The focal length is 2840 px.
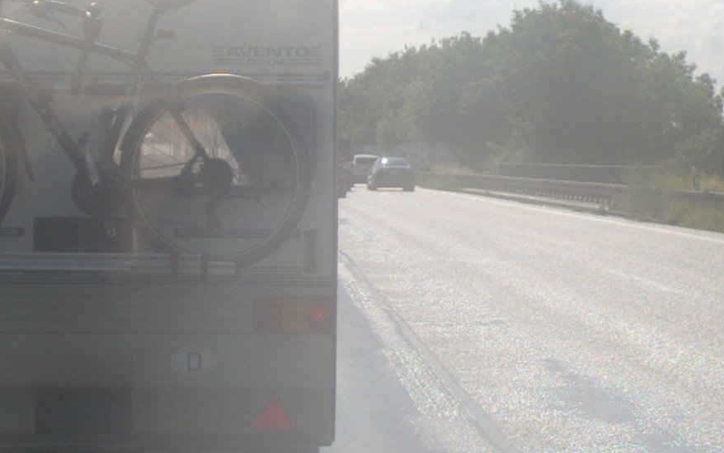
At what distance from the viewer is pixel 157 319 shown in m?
10.6

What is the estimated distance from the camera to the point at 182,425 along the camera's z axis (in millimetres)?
10740

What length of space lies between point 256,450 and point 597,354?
10750 millimetres

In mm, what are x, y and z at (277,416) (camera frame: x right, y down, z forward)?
(-319, 714, 10743)

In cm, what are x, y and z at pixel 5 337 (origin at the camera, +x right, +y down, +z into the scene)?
(-133, 41, 1063)

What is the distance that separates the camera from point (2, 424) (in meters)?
10.8

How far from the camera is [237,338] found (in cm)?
1067

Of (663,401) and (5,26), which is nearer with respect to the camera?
(5,26)

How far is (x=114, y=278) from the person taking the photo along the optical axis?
10.2 metres

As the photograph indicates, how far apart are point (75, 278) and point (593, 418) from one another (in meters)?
6.75

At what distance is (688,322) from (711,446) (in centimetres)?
1124

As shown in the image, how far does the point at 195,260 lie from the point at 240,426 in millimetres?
758

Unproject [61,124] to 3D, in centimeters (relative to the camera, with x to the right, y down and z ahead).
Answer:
(-112, -38, 1057)

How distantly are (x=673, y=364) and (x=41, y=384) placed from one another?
1049 cm

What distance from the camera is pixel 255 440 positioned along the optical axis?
10793 millimetres

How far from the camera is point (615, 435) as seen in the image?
607 inches

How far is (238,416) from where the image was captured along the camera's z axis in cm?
1071

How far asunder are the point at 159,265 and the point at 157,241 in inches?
12.5

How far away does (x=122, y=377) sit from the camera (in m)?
10.8
